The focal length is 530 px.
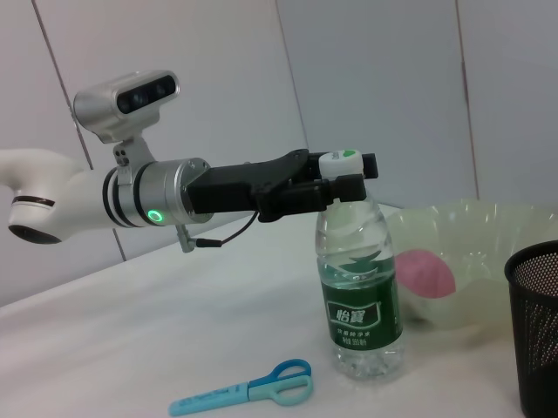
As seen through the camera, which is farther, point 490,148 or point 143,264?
point 143,264

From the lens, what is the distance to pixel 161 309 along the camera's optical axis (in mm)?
643

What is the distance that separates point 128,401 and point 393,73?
509mm

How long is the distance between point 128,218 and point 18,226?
11.7 centimetres

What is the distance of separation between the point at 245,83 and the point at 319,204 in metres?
0.576

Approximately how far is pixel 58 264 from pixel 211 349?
0.400 meters

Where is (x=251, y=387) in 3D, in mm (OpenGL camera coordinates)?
(-27, -146, -434)

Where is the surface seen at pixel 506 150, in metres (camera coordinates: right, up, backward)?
(0.243, 0.066, -0.585)

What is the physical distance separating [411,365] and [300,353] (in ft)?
0.341

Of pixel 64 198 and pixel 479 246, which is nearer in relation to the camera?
pixel 64 198

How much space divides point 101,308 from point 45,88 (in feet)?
1.079

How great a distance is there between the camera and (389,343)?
16.26 inches

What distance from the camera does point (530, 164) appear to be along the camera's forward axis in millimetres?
562

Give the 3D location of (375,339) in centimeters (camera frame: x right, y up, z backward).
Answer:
(6.9, -9.9, -40.5)

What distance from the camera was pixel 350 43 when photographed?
767 mm

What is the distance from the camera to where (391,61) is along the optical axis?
2.308 ft

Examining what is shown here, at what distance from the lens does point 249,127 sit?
924 mm

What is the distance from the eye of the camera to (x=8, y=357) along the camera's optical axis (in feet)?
1.996

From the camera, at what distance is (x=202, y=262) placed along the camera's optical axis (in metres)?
0.766

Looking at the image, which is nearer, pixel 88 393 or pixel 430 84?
pixel 88 393

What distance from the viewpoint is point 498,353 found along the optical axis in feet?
1.390

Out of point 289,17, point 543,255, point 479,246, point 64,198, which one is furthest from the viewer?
point 289,17

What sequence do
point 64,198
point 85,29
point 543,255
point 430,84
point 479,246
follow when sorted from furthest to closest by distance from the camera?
point 85,29
point 430,84
point 479,246
point 64,198
point 543,255
